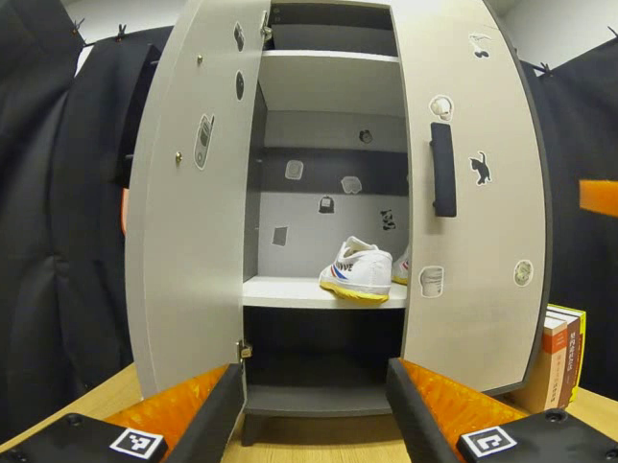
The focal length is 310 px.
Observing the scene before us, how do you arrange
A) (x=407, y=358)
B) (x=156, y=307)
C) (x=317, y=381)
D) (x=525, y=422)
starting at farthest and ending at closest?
(x=317, y=381)
(x=407, y=358)
(x=156, y=307)
(x=525, y=422)

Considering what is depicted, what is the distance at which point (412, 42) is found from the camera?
40.9cm

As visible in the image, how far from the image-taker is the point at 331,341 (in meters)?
0.658

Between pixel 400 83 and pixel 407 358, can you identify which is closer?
pixel 407 358

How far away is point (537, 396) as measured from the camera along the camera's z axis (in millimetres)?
373

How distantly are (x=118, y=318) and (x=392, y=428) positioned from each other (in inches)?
35.10

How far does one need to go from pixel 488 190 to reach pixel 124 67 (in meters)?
1.213

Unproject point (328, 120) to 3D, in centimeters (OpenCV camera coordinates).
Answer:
(4.6, -30.0, 68.3)

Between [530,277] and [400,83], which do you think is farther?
[400,83]

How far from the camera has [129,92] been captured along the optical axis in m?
0.823

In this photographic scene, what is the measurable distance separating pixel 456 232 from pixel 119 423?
1.412ft

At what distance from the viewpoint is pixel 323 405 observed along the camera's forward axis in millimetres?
390

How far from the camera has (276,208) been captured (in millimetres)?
687

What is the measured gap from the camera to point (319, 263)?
687 mm

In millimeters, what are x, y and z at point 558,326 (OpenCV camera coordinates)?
(430, 190, 377)

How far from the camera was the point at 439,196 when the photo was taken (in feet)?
1.184

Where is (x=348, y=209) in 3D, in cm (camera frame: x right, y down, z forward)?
(9.0, -5.7, 68.7)

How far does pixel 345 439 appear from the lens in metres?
0.433

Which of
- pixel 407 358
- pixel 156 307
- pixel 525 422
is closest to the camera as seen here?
pixel 525 422

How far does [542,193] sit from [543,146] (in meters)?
0.095

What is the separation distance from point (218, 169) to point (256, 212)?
0.342 meters

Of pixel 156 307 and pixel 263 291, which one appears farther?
pixel 263 291
